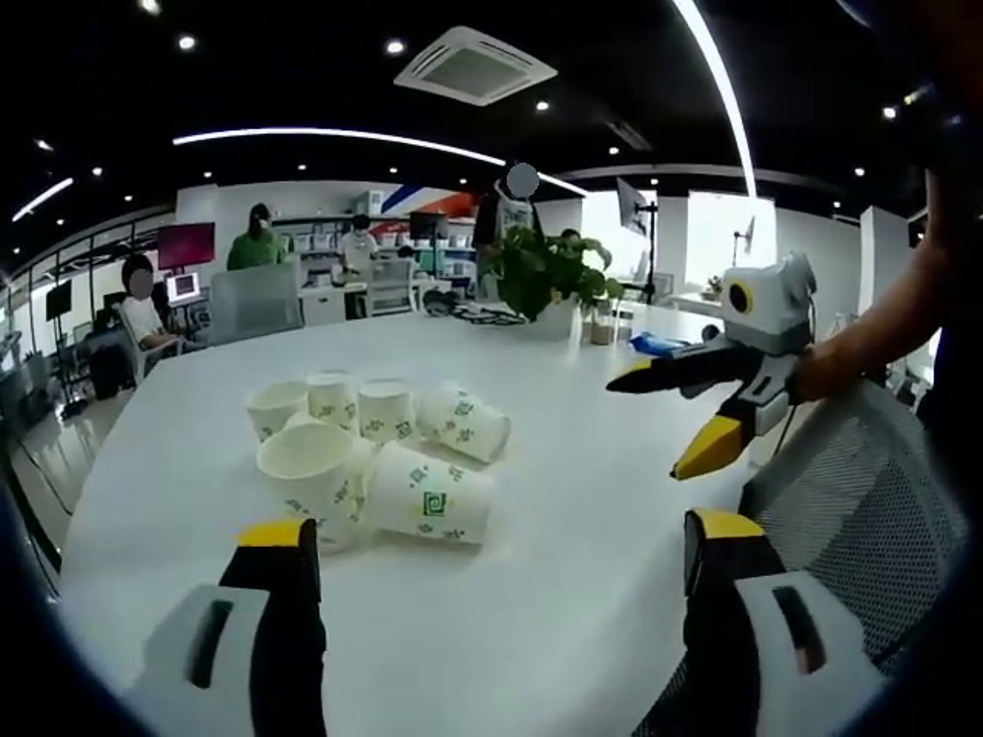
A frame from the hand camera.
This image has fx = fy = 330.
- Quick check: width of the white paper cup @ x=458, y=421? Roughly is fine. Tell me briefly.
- To fit around the white paper cup @ x=458, y=421, the fingers should spread 6 centimeters.
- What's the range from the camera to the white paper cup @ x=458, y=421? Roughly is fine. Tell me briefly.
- Measured from the camera, the white paper cup @ x=458, y=421 is 32 centimeters away.
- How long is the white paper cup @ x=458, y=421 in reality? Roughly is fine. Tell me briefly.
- The object referred to as the white paper cup @ x=458, y=421 is roughly 10 centimeters long.
